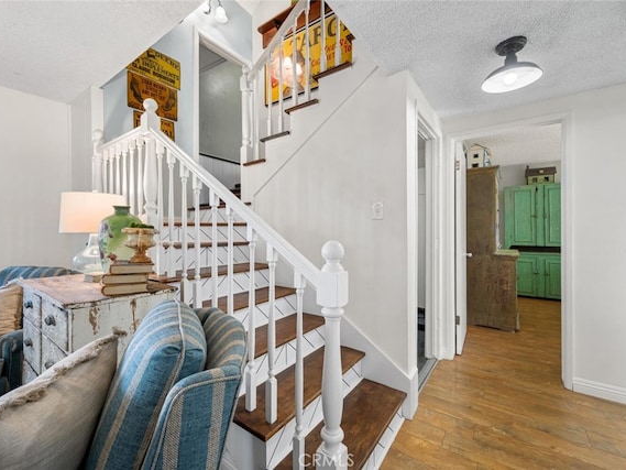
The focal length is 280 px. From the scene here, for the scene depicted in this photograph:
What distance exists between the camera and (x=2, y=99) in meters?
2.19

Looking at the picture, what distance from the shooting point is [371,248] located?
195 cm

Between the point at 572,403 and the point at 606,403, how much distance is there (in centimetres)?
24

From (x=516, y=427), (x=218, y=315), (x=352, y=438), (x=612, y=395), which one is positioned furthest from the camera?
(x=612, y=395)

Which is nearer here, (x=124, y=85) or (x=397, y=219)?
(x=397, y=219)

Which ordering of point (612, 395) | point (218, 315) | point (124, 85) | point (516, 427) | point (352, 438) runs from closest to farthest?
point (218, 315), point (352, 438), point (516, 427), point (612, 395), point (124, 85)

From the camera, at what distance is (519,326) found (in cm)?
357

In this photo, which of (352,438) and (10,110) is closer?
(352,438)

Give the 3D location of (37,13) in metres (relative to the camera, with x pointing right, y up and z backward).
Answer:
(-1.52, 1.22, -1.52)

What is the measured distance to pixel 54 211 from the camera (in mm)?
2449

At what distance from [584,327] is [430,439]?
148cm

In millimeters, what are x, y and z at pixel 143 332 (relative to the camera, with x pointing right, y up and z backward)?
(-460, -265, -755)

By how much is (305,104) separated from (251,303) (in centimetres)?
164

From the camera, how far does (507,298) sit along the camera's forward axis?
3.35 m

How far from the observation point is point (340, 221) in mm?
2070

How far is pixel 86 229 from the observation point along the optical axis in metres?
1.74

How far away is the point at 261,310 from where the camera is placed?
182 centimetres

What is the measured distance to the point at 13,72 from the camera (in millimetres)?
2010

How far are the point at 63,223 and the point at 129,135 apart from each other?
0.74 metres

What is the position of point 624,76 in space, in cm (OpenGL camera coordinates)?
(202, 103, -192)

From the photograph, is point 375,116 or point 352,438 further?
point 375,116

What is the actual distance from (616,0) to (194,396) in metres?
2.18

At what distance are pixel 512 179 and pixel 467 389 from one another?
4917 millimetres
